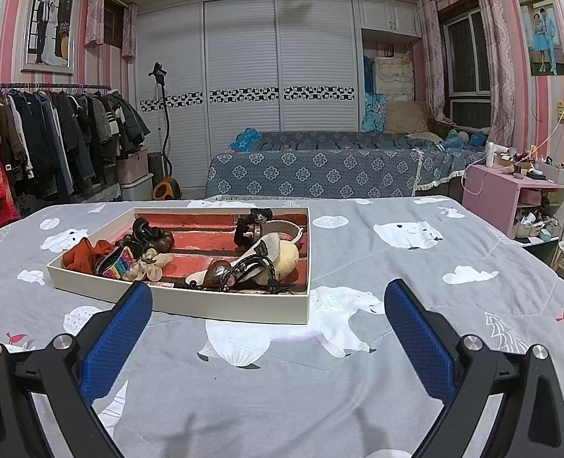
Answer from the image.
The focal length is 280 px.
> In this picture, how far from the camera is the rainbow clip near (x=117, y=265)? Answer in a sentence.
The distance from the camera to the rainbow clip near (x=117, y=265) is 29.5 cm.
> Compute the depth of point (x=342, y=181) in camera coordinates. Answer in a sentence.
Seen from the camera, point (x=342, y=181) lies at a depth of 159.3 cm.
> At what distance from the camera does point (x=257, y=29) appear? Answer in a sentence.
Point (x=257, y=29) has a depth from the camera of 286.8 cm.
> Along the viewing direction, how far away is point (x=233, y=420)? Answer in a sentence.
Point (x=233, y=420) is at a depth of 15.6 cm.
